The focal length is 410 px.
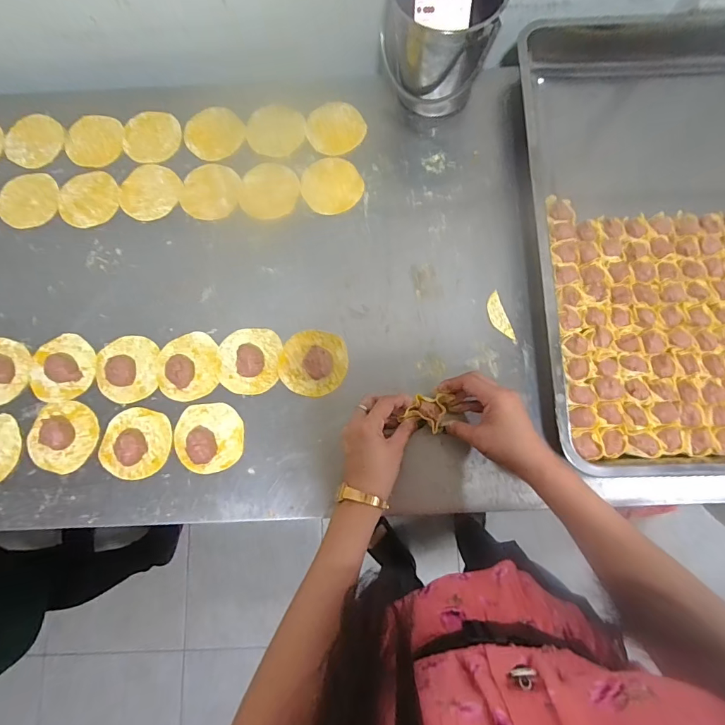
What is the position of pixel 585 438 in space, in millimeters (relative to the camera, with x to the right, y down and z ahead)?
(244, 83, 448)

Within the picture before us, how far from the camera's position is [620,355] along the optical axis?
1.534ft

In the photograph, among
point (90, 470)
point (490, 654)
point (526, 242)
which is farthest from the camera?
point (526, 242)

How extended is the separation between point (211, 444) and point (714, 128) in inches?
32.71

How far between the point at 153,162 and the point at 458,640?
0.659 meters

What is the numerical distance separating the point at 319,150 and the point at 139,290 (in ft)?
0.993

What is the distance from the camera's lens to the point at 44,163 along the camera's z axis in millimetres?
566

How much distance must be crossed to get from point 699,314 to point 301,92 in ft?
2.036

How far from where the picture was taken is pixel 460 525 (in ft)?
3.825

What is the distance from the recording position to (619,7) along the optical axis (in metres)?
0.555

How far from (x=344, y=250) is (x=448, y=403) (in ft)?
0.776

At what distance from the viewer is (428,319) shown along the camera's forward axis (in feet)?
1.680

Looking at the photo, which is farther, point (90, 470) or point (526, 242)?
point (526, 242)

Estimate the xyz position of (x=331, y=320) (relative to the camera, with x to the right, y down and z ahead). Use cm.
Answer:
(-3.9, -5.3, 51.4)

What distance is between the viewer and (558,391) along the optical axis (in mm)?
443

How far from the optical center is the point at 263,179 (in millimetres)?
555

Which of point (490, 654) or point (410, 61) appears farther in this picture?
point (410, 61)

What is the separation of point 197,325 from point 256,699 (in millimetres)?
390

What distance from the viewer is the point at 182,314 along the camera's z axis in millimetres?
522

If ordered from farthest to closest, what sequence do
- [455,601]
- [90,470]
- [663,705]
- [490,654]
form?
[90,470] → [455,601] → [490,654] → [663,705]

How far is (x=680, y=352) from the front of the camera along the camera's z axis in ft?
1.520

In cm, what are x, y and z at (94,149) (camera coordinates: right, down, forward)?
(-37.0, -29.4, 56.8)
